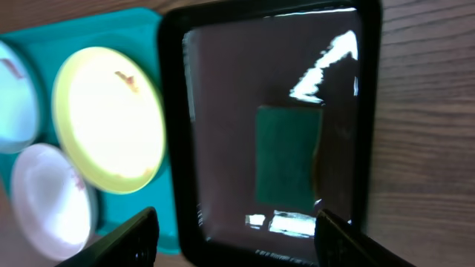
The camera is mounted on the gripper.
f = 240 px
the green sponge near x=287, y=125 L/R of the jaws: right
the yellow plate near x=107, y=113 left or right of hand: left
the green sponge near x=287, y=125 depth estimate: 20.7 cm
approach-axis distance from the jaw tips to the yellow plate near x=107, y=113: 22.8 cm
